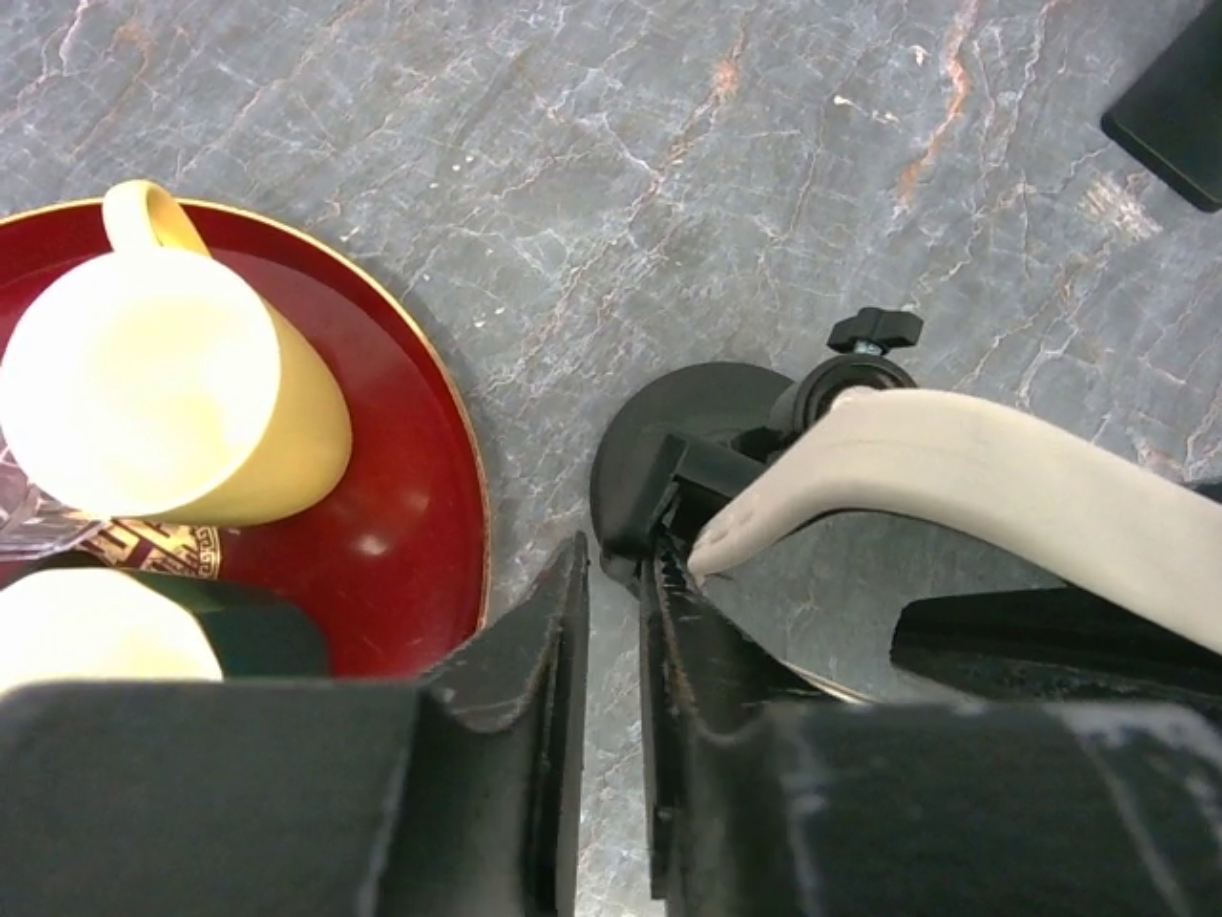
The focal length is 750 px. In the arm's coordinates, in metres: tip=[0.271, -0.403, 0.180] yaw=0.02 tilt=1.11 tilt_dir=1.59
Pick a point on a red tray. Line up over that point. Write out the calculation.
Red tray: at (384, 562)
Spot straight below the gripper: (615, 597)
Offset right in the picture ~ -0.095 m
Offset up in the picture ~ 0.014 m
Picture right, in the arm's axes = (cos(yaw), sin(yaw)) = (cos(0.02), sin(0.02)) = (1.000, 0.020)
Picture up, in the arm's axes = (-sin(yaw), cos(yaw)) = (-0.020, 1.000)
Move = offset right * picture right + offset up * picture up = -0.095 * (1.000, 0.020) + 0.014 * (-0.020, 1.000) = (-0.095, 0.012) m
New position = tip + move = (0.271, -0.403) + (-0.095, 0.012) = (0.176, -0.391) m
Length of the move = sqrt((-0.095)**2 + 0.012**2) = 0.096 m
Already lined up (within 0.02 m)? 0.096 >= 0.02, so no
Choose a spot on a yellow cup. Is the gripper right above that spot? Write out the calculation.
Yellow cup: at (163, 396)
Spot straight below the gripper: (615, 597)
Offset right in the picture ~ -0.132 m
Offset up in the picture ~ 0.052 m
Picture right, in the arm's axes = (cos(yaw), sin(yaw)) = (cos(0.02), sin(0.02)) = (1.000, 0.020)
Picture up, in the arm's axes = (-sin(yaw), cos(yaw)) = (-0.020, 1.000)
Move = offset right * picture right + offset up * picture up = -0.132 * (1.000, 0.020) + 0.052 * (-0.020, 1.000) = (-0.133, 0.049) m
New position = tip + move = (0.271, -0.403) + (-0.133, 0.049) = (0.138, -0.354) m
Length of the move = sqrt((-0.133)**2 + 0.049**2) = 0.142 m
Lined up (within 0.02 m)? 0.142 >= 0.02, so no
